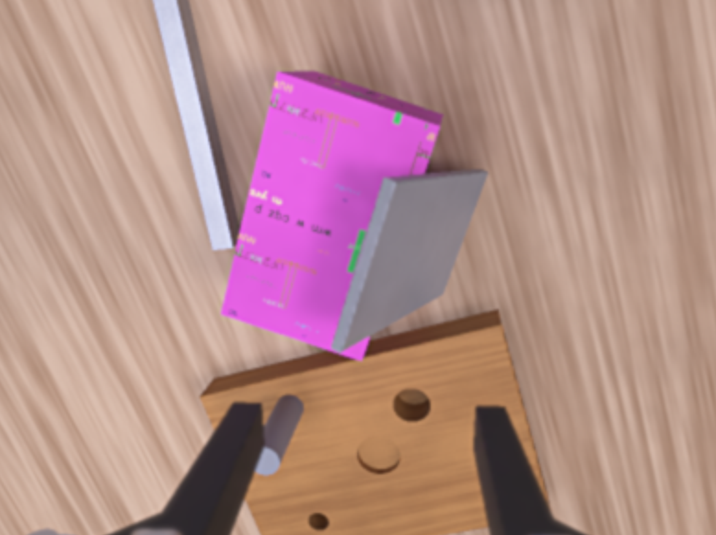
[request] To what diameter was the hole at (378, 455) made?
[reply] ~2.0cm
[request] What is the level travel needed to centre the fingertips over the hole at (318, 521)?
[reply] ~14.7cm
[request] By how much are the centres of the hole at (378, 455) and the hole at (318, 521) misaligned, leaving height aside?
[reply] ~5.0cm
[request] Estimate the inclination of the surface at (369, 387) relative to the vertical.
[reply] ~90 deg
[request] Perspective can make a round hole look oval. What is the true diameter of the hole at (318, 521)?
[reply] ~1.1cm
